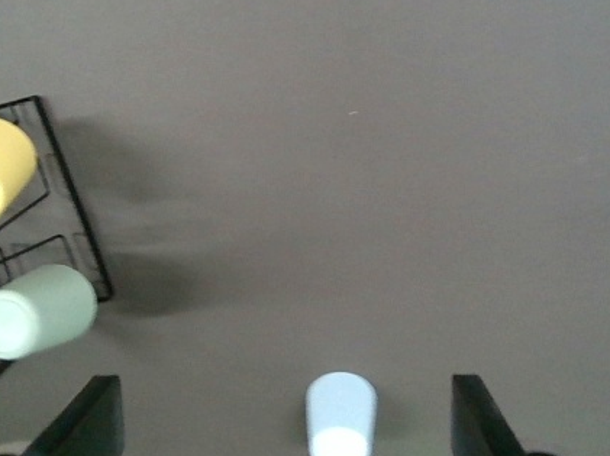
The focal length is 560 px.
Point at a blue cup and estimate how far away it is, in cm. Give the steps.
Position in the image: (341, 421)
Edges: (306, 423), (374, 423)
Size in pixels = 374 - 306 = 68 px
True size: about 7.2 cm
Depth = focal length * true size / size in pixels = 560 * 7.2 / 68 = 59.3 cm
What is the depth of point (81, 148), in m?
0.565
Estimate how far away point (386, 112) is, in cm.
54.1
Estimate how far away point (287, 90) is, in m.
0.538
